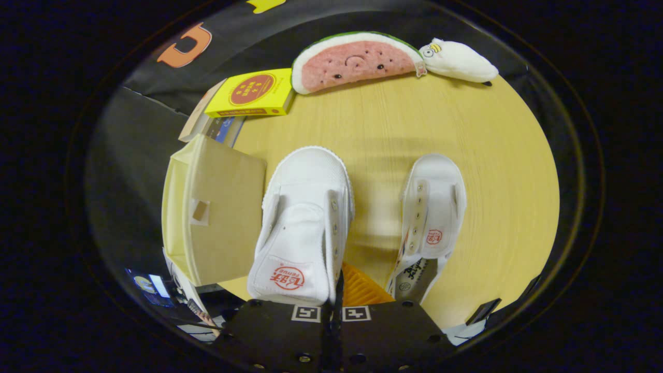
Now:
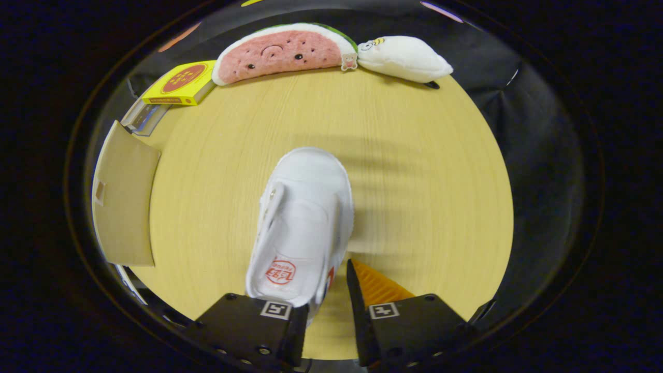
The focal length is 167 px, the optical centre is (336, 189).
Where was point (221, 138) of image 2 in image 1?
[341, 144]
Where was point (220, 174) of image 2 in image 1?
[354, 175]
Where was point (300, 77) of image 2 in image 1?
[383, 84]
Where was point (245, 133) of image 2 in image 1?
[366, 140]
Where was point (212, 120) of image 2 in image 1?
[318, 127]
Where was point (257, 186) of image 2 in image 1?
[395, 183]
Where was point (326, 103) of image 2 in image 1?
[422, 110]
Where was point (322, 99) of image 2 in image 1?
[418, 106]
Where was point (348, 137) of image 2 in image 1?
[450, 140]
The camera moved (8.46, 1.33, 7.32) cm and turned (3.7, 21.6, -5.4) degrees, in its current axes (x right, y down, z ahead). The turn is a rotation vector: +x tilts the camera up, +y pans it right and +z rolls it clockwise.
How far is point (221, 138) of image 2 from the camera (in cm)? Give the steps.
Same point in image 1: (341, 144)
Lens distortion: too large to triangulate
Estimated depth ≈ 19.5 cm
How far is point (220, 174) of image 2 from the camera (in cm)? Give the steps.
Same point in image 1: (354, 175)
Lens distortion: too large to triangulate
Estimated depth ≈ 17.9 cm
